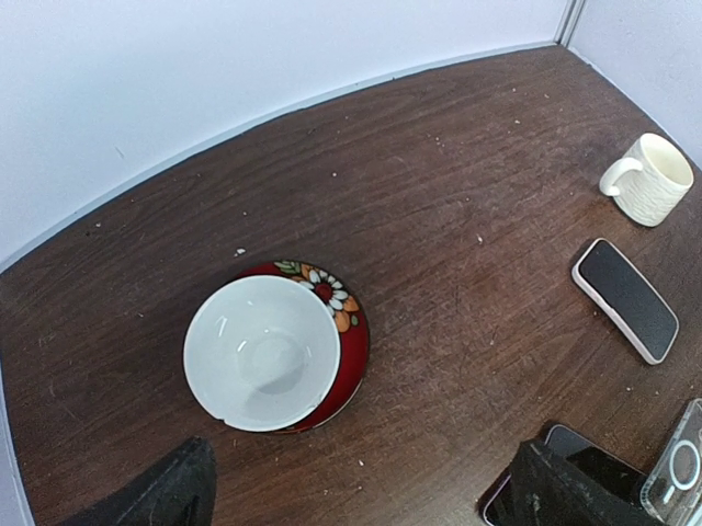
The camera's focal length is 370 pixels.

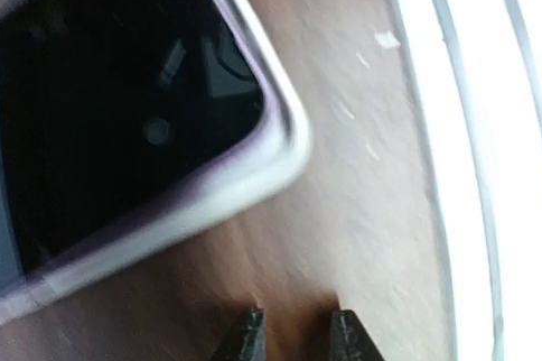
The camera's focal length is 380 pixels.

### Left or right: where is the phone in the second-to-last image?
right

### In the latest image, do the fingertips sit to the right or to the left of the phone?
right

